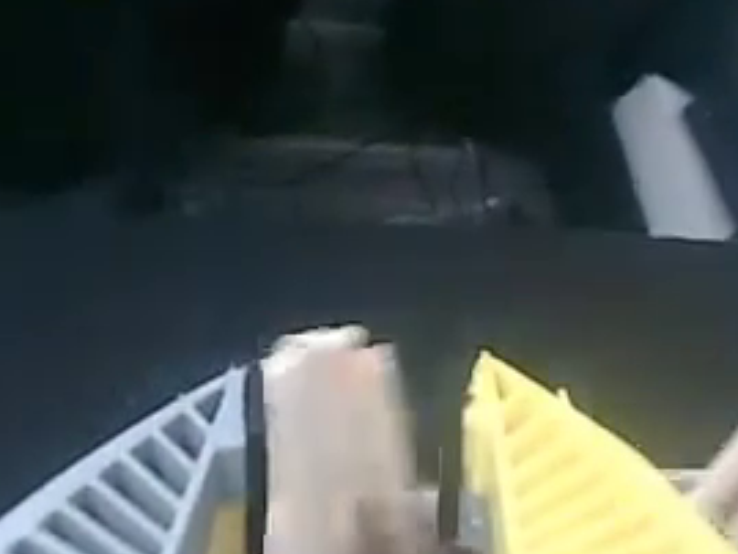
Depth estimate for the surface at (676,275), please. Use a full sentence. The camera is separated from the surface at (676,275) by 15.7 in.
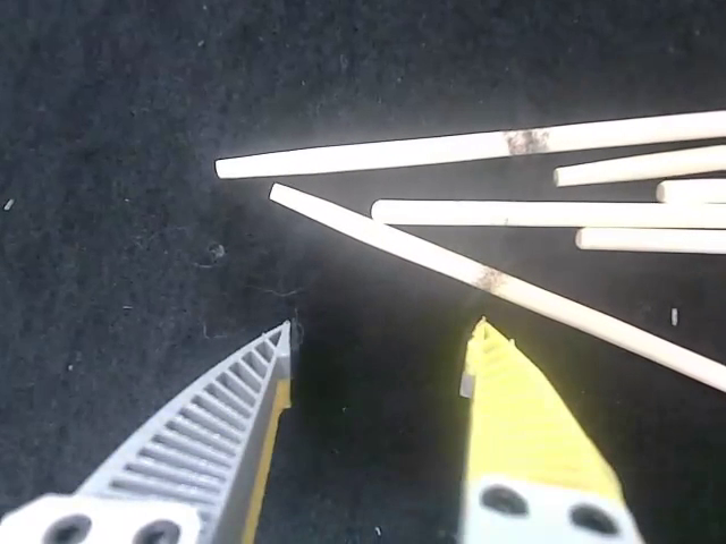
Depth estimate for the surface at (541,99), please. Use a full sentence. The camera is separated from the surface at (541,99) by 4.1 in.
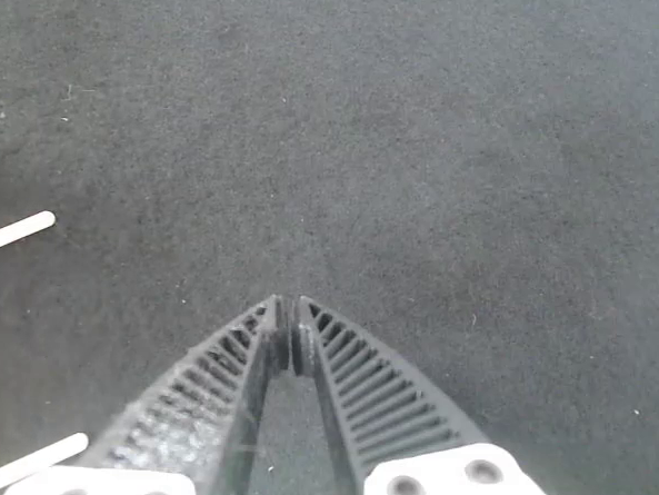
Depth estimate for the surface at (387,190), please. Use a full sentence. The camera is separated from the surface at (387,190) by 7.3 in.
